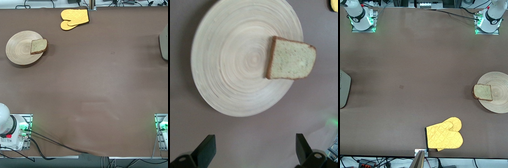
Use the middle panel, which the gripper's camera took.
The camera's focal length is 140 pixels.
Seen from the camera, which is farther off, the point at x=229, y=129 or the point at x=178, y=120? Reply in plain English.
My answer is the point at x=229, y=129.

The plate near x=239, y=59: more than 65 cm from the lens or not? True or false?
False

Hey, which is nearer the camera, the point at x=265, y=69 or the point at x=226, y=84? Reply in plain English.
The point at x=226, y=84 sits closer.

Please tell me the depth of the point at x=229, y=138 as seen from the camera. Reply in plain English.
Close to 42.8 cm.

